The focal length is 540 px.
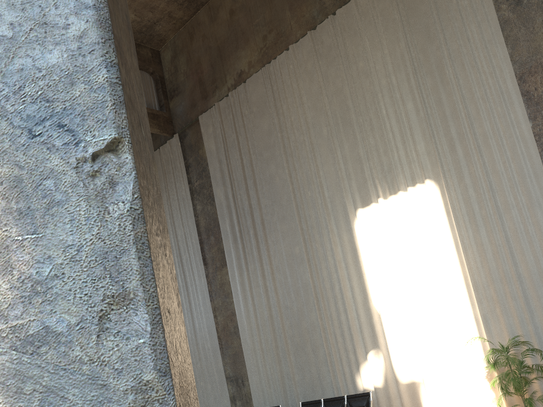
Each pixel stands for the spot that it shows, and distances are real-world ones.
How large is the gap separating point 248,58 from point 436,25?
518 cm

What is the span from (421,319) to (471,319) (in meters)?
0.94

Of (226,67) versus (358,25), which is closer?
(358,25)

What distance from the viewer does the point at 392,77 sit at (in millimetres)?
10990

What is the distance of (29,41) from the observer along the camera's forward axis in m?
1.03

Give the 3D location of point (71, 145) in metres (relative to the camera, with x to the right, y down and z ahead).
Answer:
(-0.35, -0.10, 0.97)

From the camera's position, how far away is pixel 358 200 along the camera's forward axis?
1120cm

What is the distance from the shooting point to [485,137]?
9546 mm

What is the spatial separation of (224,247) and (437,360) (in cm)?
633

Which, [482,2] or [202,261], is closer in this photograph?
[482,2]

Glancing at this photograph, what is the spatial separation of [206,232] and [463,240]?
7.34 m

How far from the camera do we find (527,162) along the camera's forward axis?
29.6 ft

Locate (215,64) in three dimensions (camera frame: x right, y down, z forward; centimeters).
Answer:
(-148, -364, 1501)

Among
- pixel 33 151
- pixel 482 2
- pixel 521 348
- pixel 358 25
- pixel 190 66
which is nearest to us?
pixel 33 151

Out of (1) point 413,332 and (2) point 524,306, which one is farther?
(1) point 413,332

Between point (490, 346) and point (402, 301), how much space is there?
189 centimetres

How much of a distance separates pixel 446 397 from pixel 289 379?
151 inches

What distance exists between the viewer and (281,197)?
1270 centimetres

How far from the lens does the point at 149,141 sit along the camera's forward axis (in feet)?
4.13

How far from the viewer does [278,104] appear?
1302 cm

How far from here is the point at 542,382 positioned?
27.5 ft

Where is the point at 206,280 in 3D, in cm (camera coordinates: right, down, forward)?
(-177, 209, 1437)

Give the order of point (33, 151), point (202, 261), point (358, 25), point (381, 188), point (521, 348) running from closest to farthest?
1. point (33, 151)
2. point (521, 348)
3. point (381, 188)
4. point (358, 25)
5. point (202, 261)
